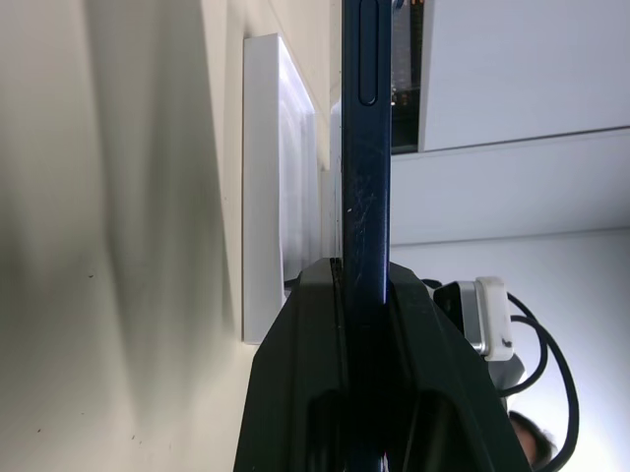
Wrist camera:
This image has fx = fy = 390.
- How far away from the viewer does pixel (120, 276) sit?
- I'd estimate 5.1 inches.
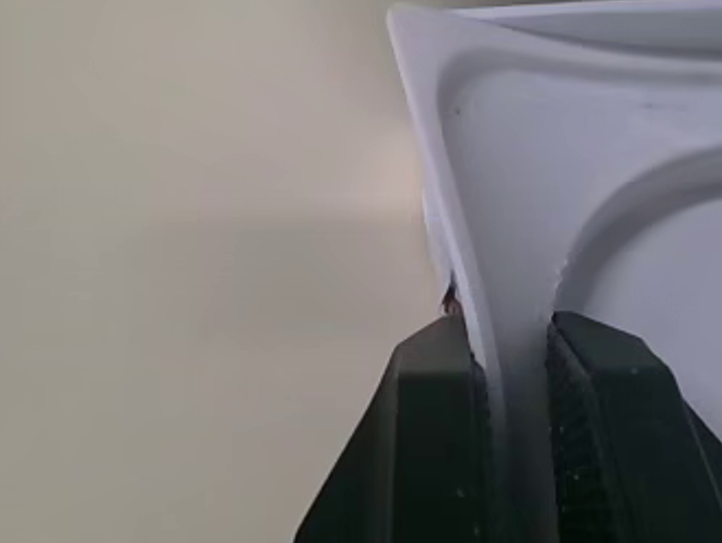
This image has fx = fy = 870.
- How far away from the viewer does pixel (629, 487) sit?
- I'd estimate 2.5 inches.
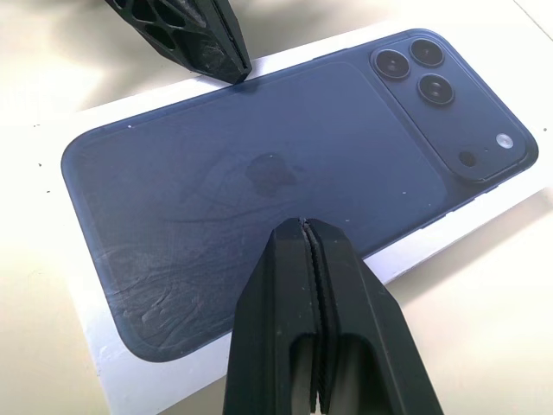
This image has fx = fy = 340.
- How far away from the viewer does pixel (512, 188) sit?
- I'd estimate 4.7 inches.
